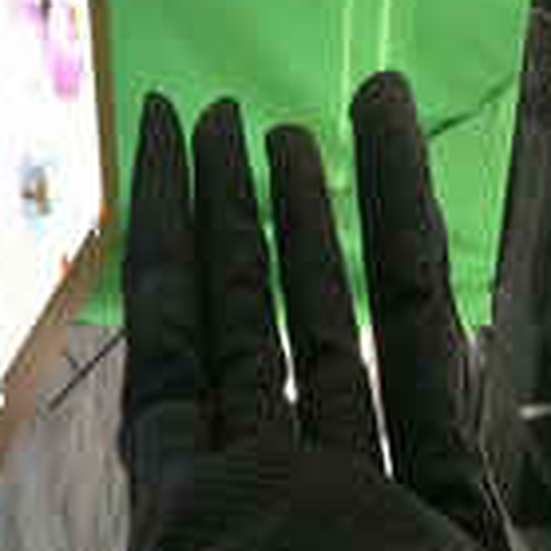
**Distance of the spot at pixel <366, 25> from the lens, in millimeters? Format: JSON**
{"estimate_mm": 1248}

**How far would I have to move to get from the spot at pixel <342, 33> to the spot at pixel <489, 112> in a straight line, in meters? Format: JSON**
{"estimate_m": 0.441}

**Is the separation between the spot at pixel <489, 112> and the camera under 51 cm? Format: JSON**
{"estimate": false}

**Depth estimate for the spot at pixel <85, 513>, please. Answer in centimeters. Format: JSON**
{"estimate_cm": 182.1}

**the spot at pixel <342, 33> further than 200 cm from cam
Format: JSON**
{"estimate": false}

